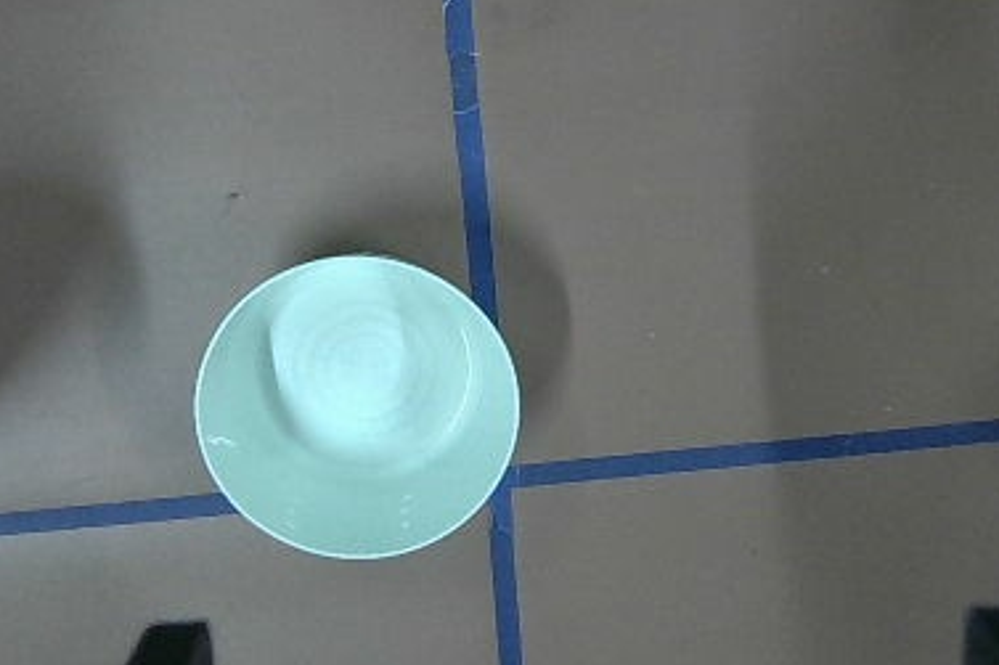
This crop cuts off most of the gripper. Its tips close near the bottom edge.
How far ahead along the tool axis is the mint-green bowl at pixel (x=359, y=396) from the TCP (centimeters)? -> That'd be 32.8 cm.
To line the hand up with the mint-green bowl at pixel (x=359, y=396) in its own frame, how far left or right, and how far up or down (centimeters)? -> You'd move 6.7 cm left and 5.4 cm down.
